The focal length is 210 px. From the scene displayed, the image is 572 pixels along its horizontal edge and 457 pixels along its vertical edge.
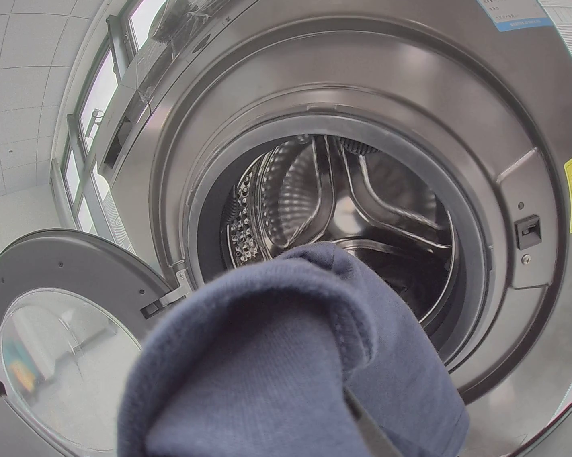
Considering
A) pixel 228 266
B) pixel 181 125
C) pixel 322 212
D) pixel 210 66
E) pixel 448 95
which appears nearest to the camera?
pixel 448 95

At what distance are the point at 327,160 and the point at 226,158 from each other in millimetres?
290

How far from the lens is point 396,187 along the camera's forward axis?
380mm

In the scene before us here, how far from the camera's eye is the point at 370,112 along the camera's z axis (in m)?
0.129

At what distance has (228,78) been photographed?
0.535ft

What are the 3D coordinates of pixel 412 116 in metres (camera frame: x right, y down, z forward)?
(0.085, -0.077, 0.119)

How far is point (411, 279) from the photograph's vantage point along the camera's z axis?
0.931ft

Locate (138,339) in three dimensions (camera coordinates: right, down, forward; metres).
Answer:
(-0.205, 0.153, 0.228)

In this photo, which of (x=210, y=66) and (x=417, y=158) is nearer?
(x=417, y=158)

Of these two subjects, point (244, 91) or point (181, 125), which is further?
point (181, 125)

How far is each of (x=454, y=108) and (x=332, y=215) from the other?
34.6 cm

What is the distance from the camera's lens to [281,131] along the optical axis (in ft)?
0.512

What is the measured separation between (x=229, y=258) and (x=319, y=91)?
10.09 inches

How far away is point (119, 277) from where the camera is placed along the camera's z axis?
9.06 inches

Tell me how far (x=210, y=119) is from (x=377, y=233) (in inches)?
14.63

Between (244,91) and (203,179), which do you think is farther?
(203,179)

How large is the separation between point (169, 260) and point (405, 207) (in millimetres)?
436

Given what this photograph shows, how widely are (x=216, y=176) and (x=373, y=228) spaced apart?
0.339 m

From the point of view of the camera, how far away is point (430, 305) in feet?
0.759

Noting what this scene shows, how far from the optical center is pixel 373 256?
1.395 feet

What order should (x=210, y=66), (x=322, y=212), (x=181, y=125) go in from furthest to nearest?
(x=322, y=212)
(x=181, y=125)
(x=210, y=66)

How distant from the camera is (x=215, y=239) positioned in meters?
0.273

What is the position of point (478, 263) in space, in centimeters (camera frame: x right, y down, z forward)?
(14.4, 2.5, 11.9)
